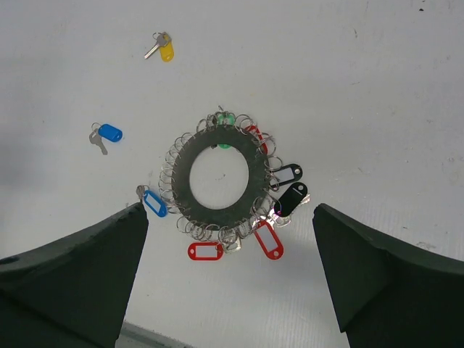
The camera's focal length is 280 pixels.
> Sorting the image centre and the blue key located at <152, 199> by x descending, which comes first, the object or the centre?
the centre
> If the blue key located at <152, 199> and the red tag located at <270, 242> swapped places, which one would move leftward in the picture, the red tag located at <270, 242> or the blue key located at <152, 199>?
the red tag
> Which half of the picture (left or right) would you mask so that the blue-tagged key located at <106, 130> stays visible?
right
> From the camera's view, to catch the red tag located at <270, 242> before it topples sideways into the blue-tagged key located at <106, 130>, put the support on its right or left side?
left
